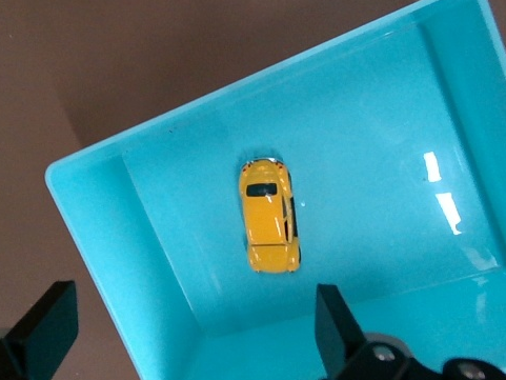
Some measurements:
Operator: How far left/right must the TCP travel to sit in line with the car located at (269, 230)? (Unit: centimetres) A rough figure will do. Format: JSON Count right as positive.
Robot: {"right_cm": 5}
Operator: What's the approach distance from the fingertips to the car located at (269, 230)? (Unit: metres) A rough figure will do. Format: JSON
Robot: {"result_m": 0.18}
